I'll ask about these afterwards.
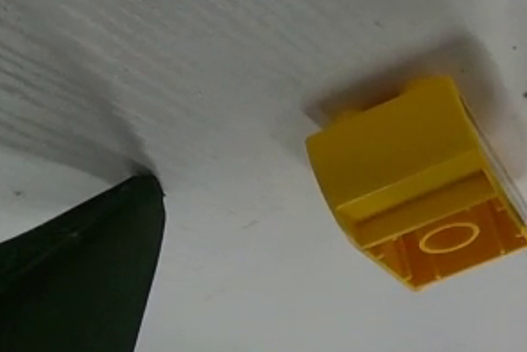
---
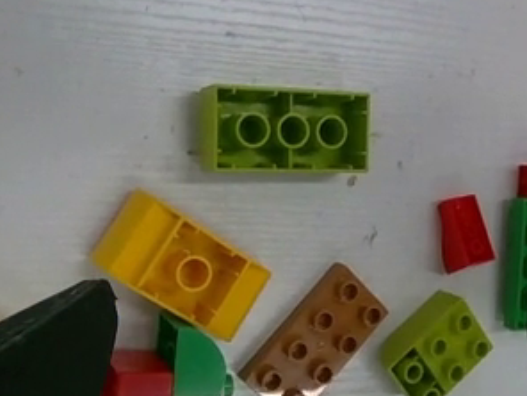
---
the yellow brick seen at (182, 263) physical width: 0.033 m.
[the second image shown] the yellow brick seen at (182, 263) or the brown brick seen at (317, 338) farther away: The brown brick.
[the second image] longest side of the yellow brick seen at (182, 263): 0.060 m.
